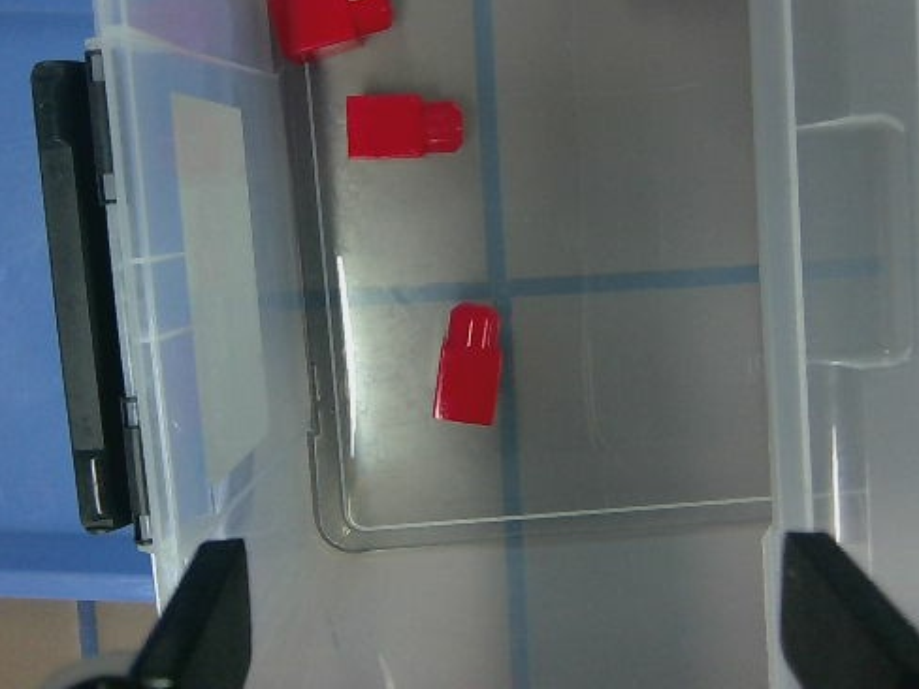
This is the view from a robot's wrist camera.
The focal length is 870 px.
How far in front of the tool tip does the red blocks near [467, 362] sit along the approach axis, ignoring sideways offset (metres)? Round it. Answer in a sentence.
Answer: Counting only the direction the gripper points, the red blocks near [467, 362] is ahead of the jaw tips by 0.27 metres.
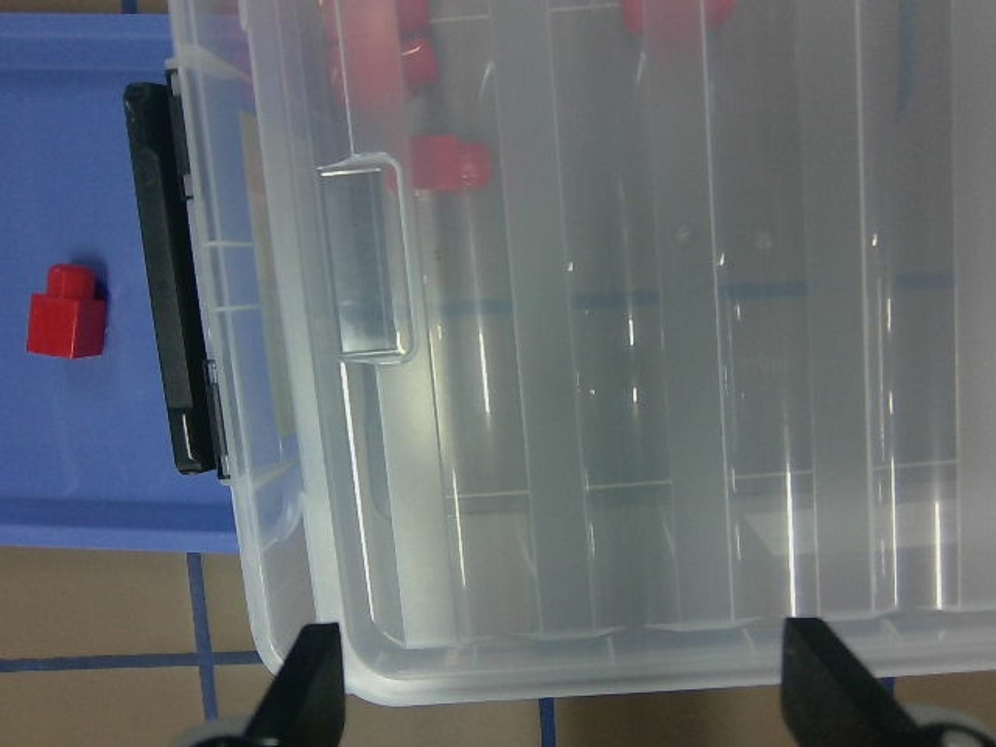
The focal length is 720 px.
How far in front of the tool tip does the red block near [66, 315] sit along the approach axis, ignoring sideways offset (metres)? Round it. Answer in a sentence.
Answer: Counting only the direction the gripper points, the red block near [66, 315] is ahead of the jaw tips by 0.30 metres.
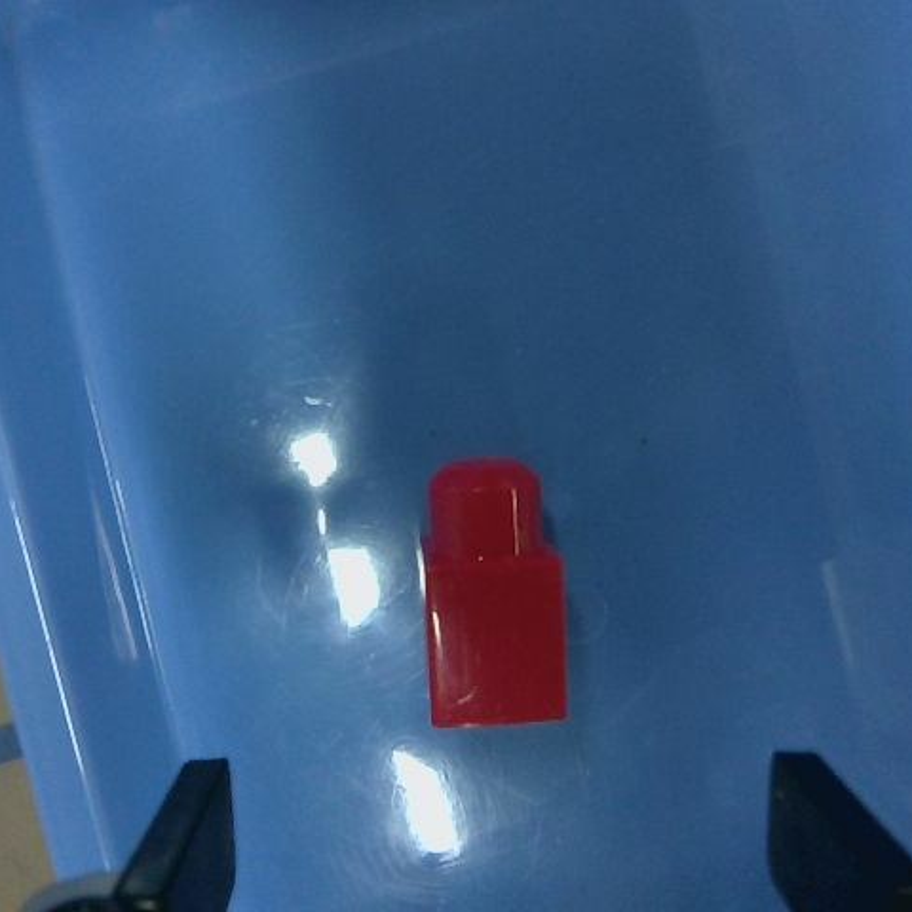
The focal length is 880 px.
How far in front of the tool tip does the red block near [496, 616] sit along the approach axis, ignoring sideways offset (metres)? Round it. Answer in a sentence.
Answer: Counting only the direction the gripper points, the red block near [496, 616] is ahead of the jaw tips by 0.04 metres.
